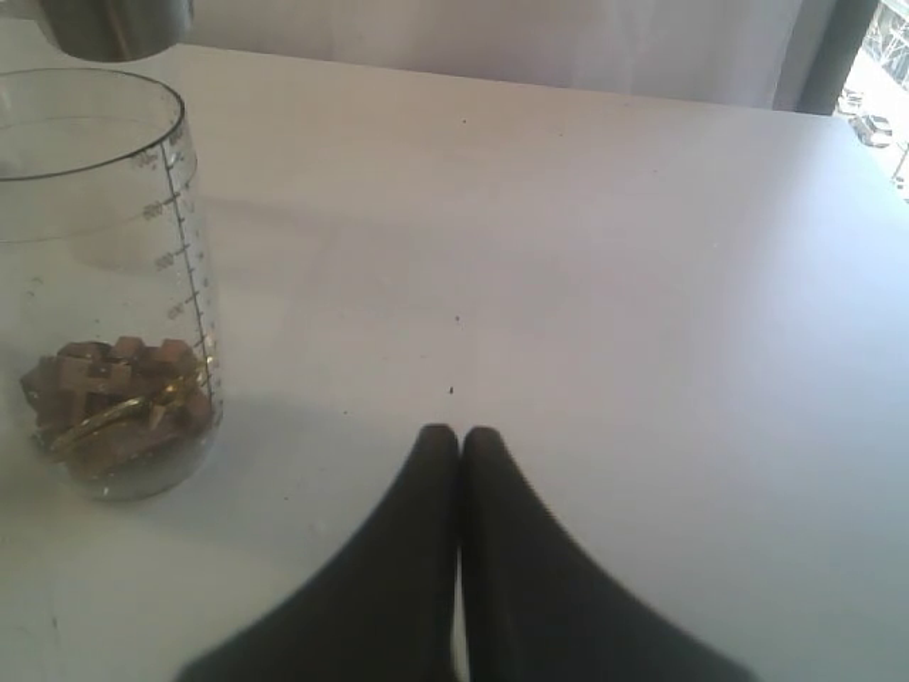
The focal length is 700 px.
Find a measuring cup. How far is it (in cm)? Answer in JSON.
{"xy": [111, 370], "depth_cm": 24.0}
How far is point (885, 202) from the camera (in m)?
0.53
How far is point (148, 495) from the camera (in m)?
0.29
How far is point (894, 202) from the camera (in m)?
0.53
